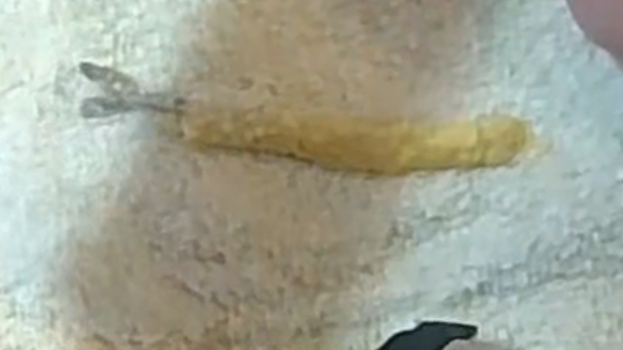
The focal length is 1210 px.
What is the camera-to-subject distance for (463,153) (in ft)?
1.504

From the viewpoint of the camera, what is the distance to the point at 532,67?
46.4 cm

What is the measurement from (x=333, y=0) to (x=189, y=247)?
110mm

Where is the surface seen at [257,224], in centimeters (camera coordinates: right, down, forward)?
(-2.1, 1.9, 46.6)

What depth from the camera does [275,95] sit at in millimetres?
465

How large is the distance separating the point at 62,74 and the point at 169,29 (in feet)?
0.152

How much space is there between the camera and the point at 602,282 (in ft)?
1.545

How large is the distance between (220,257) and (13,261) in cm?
8.5

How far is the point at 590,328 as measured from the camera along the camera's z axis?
469 millimetres

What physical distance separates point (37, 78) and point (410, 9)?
14.7 cm

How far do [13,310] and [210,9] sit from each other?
0.146 meters

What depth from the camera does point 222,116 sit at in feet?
1.488

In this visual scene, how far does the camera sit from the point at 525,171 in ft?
1.515

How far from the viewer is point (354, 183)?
46.6cm

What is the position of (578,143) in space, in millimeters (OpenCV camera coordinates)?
(100, -12, 459)

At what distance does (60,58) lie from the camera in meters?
0.473

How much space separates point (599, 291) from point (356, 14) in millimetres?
143

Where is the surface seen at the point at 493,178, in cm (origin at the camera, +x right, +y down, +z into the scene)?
(7.0, 0.1, 46.4)
